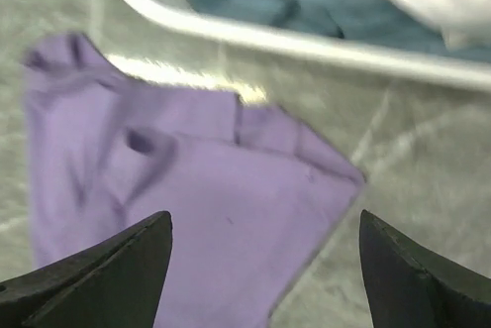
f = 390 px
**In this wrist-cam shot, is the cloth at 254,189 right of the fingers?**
no

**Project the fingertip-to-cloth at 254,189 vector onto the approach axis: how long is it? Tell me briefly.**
Around 11.3 centimeters forward.

